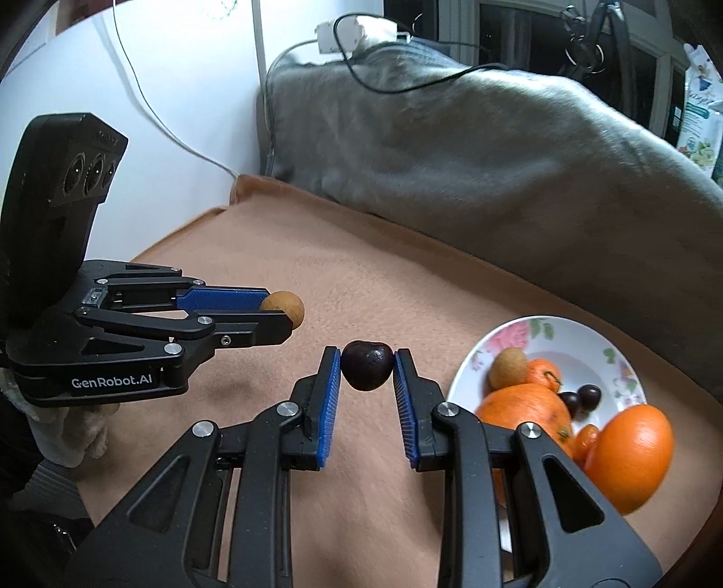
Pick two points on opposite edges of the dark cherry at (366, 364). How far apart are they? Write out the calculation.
True size ~ 2.3 cm
Opposite edges: (364, 392), (369, 341)
Apparent size = sqrt((369 - 364)**2 + (392 - 341)**2) = 51 px
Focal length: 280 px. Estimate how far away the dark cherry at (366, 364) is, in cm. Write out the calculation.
Depth = focal length * true size / apparent size = 280 * 2.3 / 51 = 12.6 cm
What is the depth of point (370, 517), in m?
0.124
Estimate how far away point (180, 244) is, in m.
0.330
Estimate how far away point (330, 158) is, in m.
0.322
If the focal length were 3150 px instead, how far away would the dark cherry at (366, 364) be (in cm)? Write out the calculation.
Depth = focal length * true size / apparent size = 3150 * 2.3 / 51 = 142.1 cm
